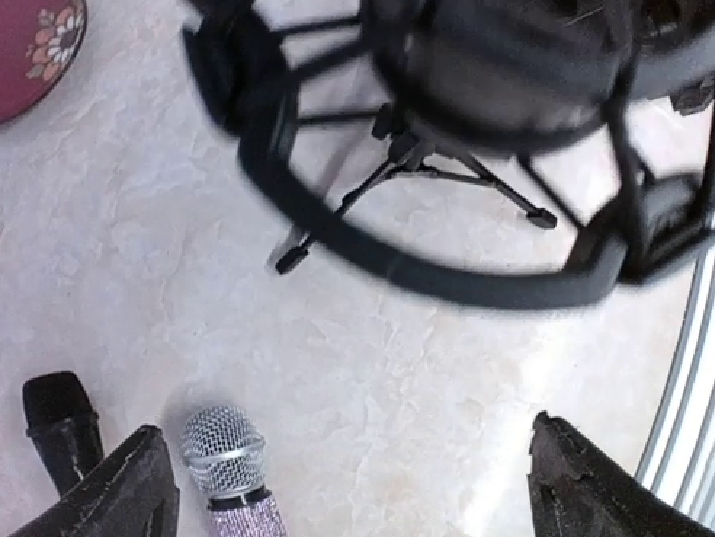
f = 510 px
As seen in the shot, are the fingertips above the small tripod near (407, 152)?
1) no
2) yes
1
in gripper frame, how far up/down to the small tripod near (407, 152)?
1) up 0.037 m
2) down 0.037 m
2
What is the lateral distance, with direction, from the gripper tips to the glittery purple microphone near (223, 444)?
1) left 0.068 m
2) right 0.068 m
1
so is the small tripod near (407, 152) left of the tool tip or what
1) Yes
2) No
2
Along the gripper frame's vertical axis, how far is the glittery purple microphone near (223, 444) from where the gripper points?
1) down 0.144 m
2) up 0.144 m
1
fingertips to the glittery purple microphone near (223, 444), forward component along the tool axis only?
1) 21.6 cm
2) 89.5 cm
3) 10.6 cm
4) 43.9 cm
3
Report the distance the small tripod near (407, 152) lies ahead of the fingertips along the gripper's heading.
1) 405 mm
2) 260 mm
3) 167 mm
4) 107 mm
2
